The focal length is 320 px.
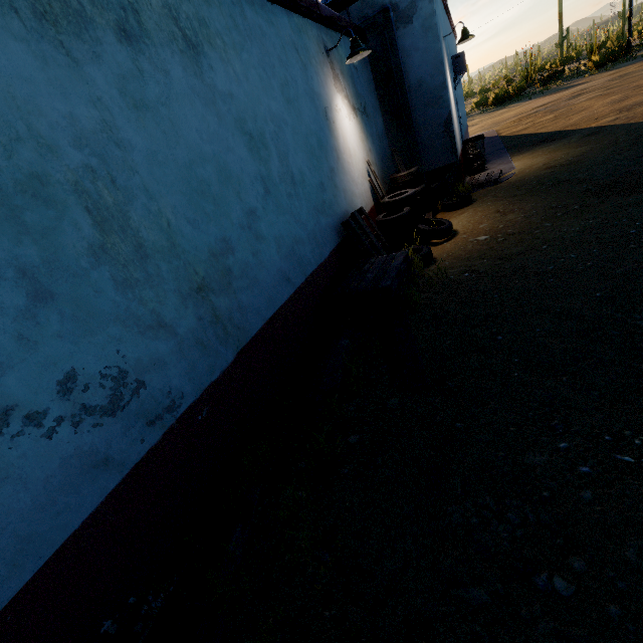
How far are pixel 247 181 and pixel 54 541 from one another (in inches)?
125

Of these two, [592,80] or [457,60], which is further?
[592,80]

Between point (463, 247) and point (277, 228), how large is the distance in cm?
333

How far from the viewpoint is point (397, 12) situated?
7.25 metres

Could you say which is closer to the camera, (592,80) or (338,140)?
(338,140)

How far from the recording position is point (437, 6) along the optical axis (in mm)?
7965

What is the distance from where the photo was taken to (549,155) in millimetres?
8836

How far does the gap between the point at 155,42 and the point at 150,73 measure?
0.31 m

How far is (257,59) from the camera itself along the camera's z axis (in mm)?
3783

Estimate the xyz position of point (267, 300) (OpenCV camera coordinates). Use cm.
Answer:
(-58, -22, 345)

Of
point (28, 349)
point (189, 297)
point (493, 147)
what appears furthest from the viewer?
point (493, 147)

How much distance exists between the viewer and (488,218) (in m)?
6.05

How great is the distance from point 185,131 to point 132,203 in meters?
0.94

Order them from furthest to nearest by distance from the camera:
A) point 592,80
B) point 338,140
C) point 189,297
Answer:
point 592,80 > point 338,140 > point 189,297

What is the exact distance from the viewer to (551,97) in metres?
22.5

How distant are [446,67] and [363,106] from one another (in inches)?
127

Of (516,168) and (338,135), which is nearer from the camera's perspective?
(338,135)

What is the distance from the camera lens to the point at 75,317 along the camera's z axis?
6.18 feet

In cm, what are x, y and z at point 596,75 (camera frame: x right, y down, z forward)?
(2264, -2024, 2648)

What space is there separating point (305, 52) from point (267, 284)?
3.99 m

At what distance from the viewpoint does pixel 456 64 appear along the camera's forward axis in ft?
33.4

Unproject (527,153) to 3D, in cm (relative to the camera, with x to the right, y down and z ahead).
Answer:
(642, -523, 1000)

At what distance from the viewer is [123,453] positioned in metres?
2.02
